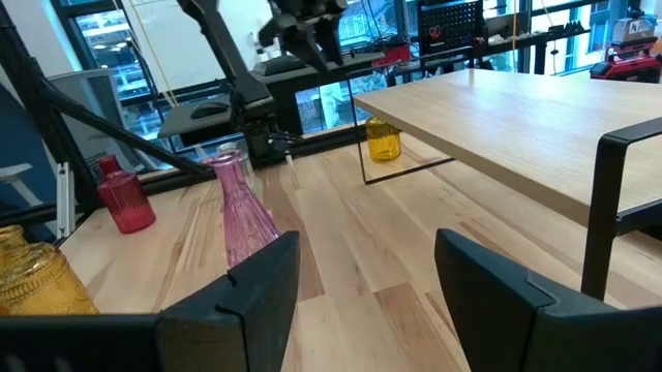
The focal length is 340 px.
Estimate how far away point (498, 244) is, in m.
0.362
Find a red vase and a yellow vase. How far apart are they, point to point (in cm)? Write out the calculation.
Red vase: at (120, 189), depth ≈ 53.1 cm
Yellow vase: at (383, 133), depth ≈ 61.4 cm
Gap across the image ≈ 44.2 cm
Depth gap = 61.4 - 53.1 = 8.3 cm
Total distance = √(gap across the image² + depth gap²) = √(44.2² + 8.3²) = 45.0 cm
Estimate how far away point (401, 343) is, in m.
0.273
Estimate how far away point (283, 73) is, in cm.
114.6
